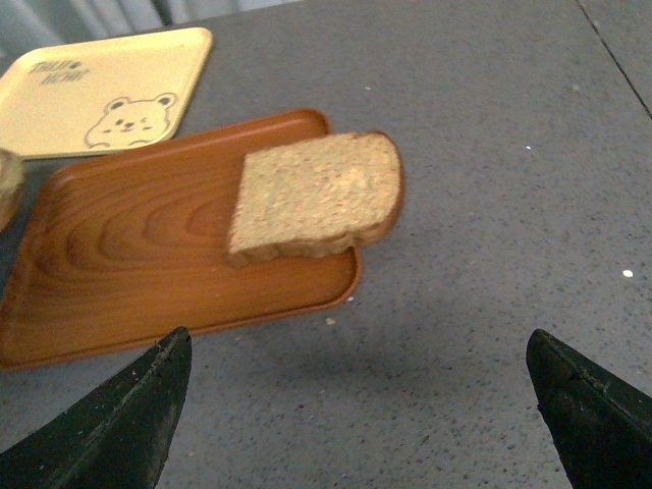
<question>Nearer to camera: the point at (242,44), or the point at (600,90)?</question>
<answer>The point at (600,90).</answer>
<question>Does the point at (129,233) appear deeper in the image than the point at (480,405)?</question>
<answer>Yes.</answer>
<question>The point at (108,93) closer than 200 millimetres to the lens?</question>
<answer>No.</answer>
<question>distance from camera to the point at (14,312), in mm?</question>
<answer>348 millimetres.</answer>
